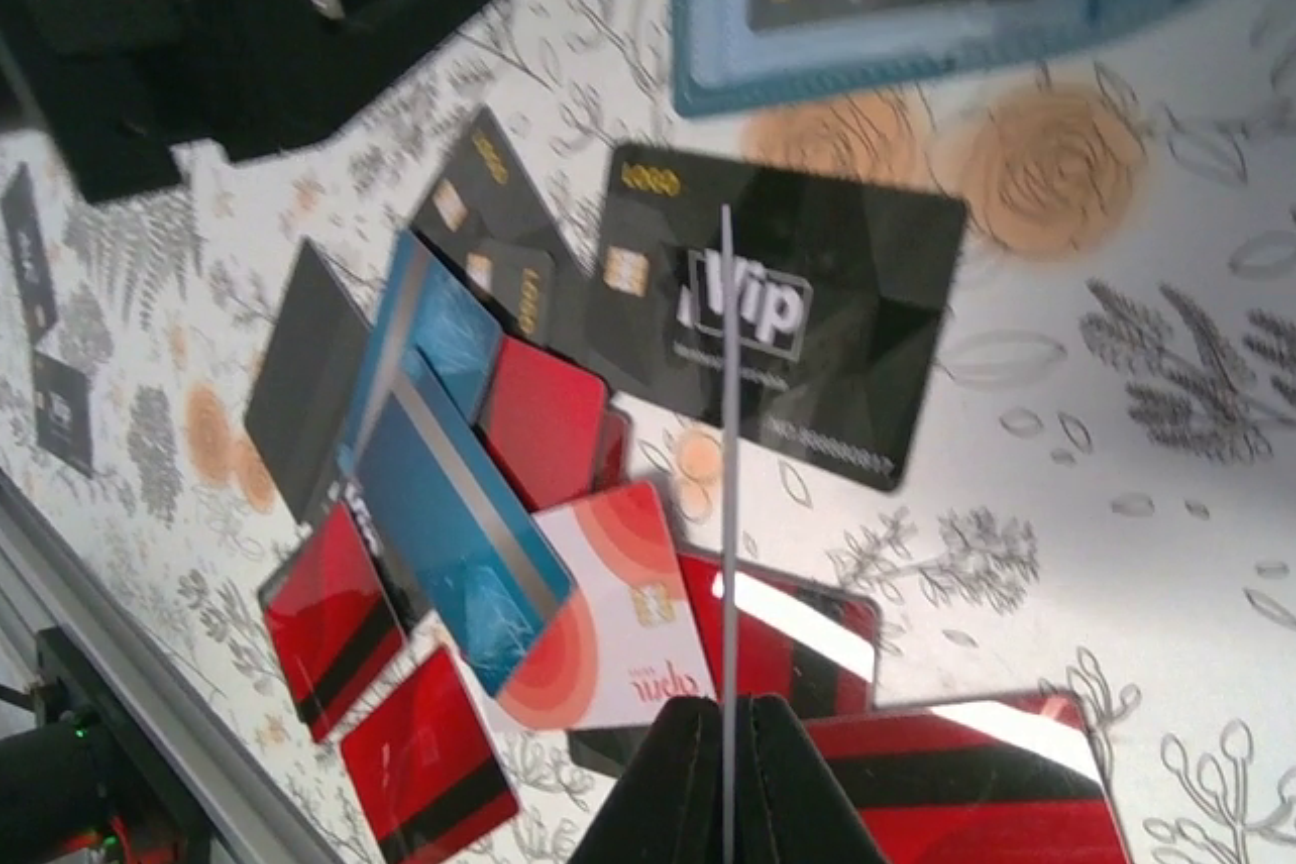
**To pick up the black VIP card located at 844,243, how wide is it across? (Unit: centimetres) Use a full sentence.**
A gripper closing on the black VIP card located at 844,243 needs an opening of about 4.7 cm.

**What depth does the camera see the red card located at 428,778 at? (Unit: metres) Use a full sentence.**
From the lens, the red card located at 428,778 is about 0.266 m away.

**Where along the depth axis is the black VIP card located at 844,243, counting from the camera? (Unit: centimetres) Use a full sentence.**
Looking through the camera, the black VIP card located at 844,243 is about 16.0 cm away.

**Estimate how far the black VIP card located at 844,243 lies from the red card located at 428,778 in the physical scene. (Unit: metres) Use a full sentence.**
distance from the red card located at 428,778 to the black VIP card located at 844,243 is roughly 0.210 m

